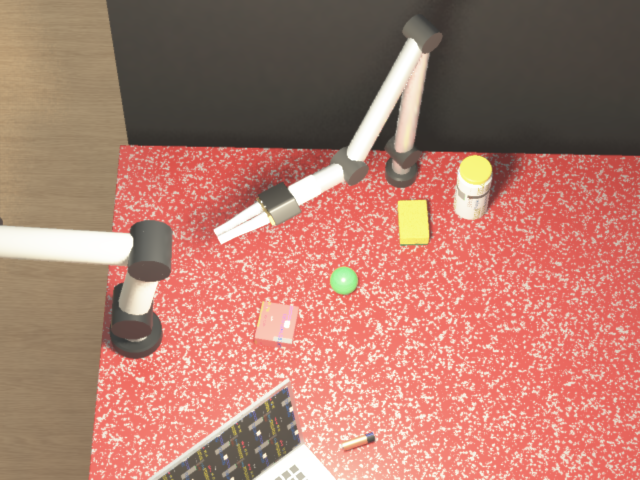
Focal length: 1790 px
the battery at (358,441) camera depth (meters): 3.43
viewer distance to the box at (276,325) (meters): 3.55
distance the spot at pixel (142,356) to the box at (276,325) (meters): 0.27
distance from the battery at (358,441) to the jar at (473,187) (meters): 0.57
